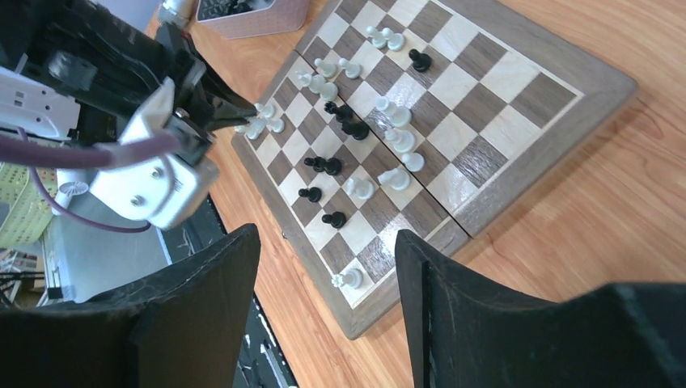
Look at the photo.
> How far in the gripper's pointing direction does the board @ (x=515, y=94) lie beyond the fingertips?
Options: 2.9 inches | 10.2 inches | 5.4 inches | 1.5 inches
5.4 inches
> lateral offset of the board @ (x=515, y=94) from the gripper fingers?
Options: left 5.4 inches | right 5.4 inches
right 5.4 inches
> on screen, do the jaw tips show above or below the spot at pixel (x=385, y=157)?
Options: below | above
below
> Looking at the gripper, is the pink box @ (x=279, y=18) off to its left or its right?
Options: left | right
left
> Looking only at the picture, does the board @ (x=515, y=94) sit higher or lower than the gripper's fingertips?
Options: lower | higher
higher
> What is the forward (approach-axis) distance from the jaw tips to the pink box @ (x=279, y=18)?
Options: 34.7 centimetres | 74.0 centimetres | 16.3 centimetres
34.7 centimetres
